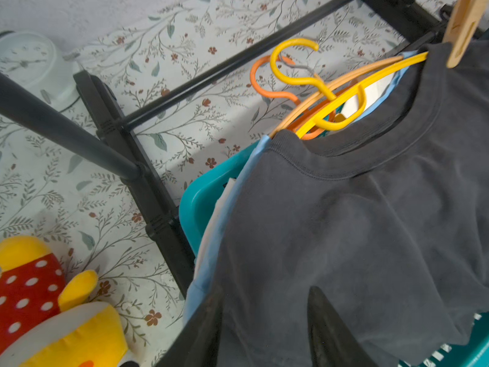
### In the gripper's camera frame: up or down to point at the peach clothespin located at (460, 36)?
To line up on the peach clothespin located at (460, 36), the camera view shows the gripper should go up.

### Fingertips to the yellow plush toy located at (31, 285): how far (cm)? A rough figure will do.
Distance from the fingertips to the yellow plush toy located at (31, 285): 29 cm.

### Please estimate the fingertips' distance from the teal basket located at (199, 202). I need it in cm. A rough figure will do.
The gap between the jaw tips and the teal basket located at (199, 202) is about 13 cm.

